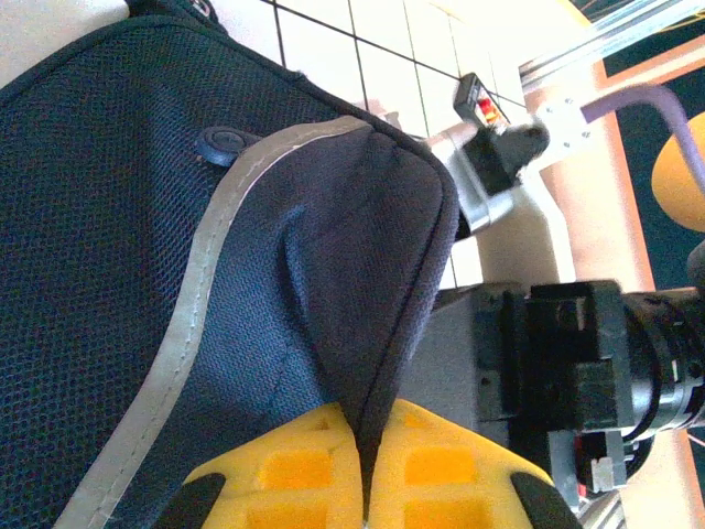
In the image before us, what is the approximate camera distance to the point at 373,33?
0.48 metres

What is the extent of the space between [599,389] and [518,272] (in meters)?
0.06

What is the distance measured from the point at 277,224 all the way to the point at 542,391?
97 mm

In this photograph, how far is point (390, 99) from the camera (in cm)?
48.0

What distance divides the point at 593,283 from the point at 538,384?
0.04 meters

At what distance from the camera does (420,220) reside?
102 mm

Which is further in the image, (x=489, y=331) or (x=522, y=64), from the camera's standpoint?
(x=522, y=64)

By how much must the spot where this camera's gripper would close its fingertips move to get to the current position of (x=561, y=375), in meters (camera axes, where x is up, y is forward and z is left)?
(0.002, 0.036, -0.062)

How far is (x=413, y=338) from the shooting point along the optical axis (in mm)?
85

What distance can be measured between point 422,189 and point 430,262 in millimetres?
25

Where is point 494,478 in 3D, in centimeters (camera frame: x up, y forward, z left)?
(-3.1, 6.2, -2.1)

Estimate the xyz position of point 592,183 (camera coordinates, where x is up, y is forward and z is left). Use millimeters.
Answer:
(139, 718, -401)

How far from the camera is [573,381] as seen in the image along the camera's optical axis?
125 mm

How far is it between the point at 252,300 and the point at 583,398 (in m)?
0.10

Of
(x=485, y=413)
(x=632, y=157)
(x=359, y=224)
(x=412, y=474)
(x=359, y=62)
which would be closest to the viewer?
(x=412, y=474)

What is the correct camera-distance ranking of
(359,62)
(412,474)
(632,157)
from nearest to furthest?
(412,474)
(359,62)
(632,157)

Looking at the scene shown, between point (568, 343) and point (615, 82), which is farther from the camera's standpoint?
point (615, 82)

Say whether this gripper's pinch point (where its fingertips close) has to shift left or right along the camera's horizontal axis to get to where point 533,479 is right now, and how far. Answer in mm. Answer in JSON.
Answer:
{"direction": "right", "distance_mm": 25}

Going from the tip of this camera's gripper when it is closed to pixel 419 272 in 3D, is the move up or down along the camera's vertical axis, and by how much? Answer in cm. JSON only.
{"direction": "up", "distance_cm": 3.3}

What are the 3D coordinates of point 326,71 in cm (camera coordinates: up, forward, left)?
(18.9, 42.0, 2.3)

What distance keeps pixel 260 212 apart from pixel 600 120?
0.76 metres

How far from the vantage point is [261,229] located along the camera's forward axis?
0.418 feet

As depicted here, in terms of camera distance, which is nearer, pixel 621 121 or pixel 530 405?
pixel 530 405

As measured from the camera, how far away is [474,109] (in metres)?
0.57

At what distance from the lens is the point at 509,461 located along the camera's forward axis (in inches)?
2.63

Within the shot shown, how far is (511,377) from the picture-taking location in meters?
0.14

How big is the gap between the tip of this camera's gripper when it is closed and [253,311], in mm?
49
